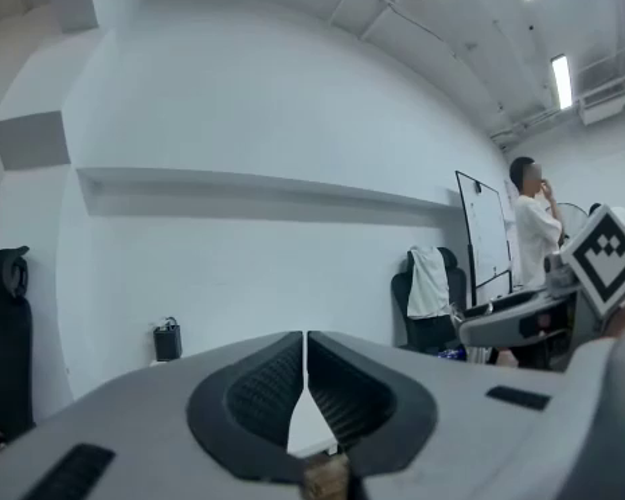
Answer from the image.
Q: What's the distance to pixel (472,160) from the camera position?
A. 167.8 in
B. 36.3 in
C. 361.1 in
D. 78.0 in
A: D
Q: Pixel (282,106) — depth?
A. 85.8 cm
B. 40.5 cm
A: A
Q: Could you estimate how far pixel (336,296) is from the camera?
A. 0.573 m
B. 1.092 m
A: B
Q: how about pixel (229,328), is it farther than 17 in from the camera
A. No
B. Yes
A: B
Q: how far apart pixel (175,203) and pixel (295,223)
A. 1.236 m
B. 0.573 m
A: B
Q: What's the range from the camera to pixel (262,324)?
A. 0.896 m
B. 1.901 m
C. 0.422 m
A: A
